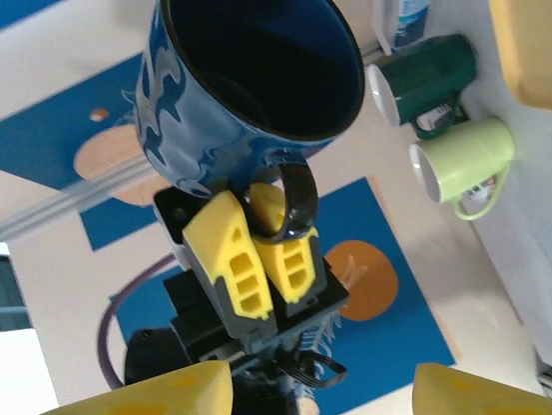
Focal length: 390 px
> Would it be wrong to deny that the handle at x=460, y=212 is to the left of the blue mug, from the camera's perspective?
No.
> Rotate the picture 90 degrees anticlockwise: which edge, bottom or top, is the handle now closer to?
Top.
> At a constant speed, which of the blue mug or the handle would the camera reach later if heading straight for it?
The handle.
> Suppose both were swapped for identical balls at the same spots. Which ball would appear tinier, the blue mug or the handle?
The handle.
